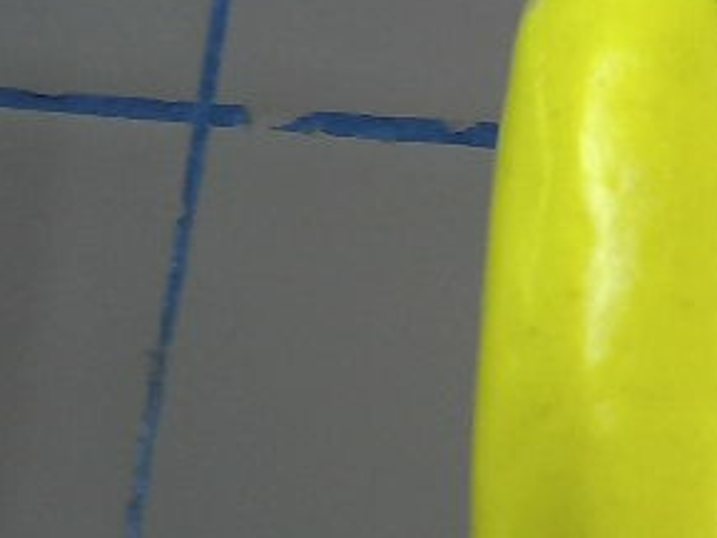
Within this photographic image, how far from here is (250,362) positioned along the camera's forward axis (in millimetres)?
501

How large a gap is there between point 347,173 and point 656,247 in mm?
361

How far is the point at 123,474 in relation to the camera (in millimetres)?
533

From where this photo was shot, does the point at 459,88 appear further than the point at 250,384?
No

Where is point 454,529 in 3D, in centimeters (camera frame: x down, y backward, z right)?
(9.9, -44.0, 3.7)

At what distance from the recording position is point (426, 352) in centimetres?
45.4

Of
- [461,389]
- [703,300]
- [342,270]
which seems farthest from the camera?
[342,270]

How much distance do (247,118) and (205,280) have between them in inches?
2.89

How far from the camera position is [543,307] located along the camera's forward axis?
0.130m

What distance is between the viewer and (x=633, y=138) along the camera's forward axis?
0.131 metres

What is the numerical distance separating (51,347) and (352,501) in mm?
181

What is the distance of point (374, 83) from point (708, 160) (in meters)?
0.357

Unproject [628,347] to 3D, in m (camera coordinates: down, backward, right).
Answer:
(0.009, -0.124, 0.029)

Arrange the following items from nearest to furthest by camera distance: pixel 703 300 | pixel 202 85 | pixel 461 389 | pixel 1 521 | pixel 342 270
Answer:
1. pixel 703 300
2. pixel 461 389
3. pixel 342 270
4. pixel 202 85
5. pixel 1 521

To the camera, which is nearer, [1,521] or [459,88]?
[459,88]

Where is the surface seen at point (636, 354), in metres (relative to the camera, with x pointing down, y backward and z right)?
(0.009, -0.123, 0.030)

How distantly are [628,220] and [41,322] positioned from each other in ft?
1.570

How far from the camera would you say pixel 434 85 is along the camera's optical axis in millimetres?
464

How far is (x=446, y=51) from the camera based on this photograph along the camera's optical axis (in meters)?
0.463

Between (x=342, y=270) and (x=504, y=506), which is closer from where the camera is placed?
(x=504, y=506)

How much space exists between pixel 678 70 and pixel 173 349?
1.351ft

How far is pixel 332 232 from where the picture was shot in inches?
19.09

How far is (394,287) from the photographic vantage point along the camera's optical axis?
1.527 ft
